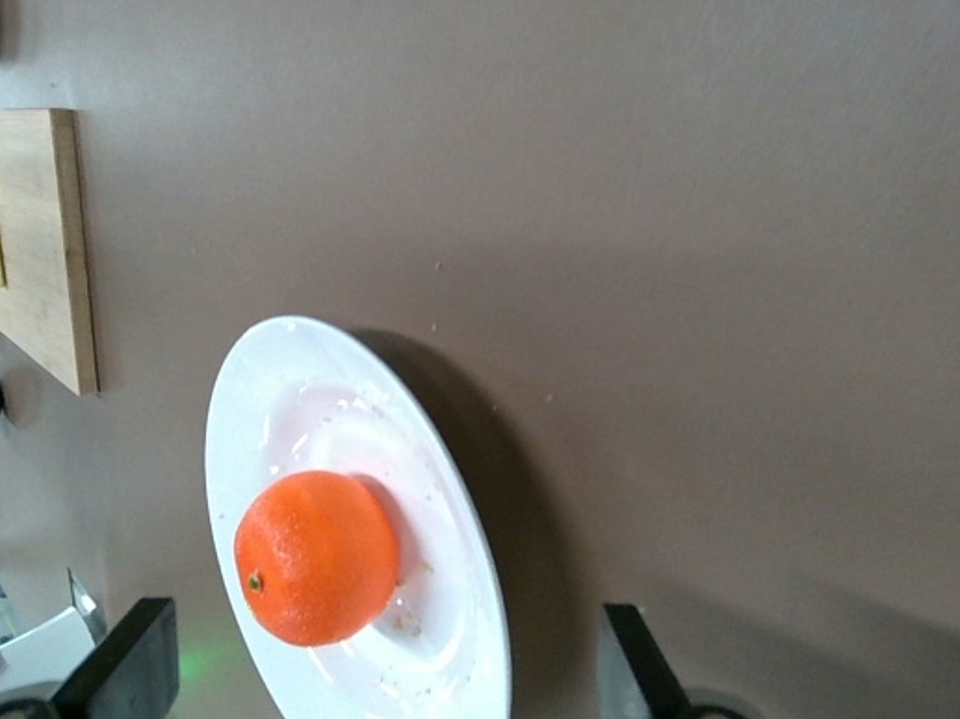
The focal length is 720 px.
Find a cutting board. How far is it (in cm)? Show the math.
Location: (41, 307)
Endpoints: (22, 110), (43, 366)
Size in pixels = √((43 - 22)² + (366 - 110)²) = 257 px
Real size ≈ 23.5 cm
Depth = focal length · real size / size in pixels = 720 · 23.5 / 257 = 65.8 cm
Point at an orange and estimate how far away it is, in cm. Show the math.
Location: (314, 539)
Endpoints: (297, 475), (338, 639)
Size in pixels = √((338 - 297)² + (639 - 475)²) = 169 px
Real size ≈ 6.8 cm
Depth = focal length · real size / size in pixels = 720 · 6.8 / 169 = 29.0 cm
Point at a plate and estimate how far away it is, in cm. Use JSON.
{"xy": [402, 706], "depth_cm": 31.9}
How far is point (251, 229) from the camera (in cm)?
38.2
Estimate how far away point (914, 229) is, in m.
0.162
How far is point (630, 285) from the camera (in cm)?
21.9
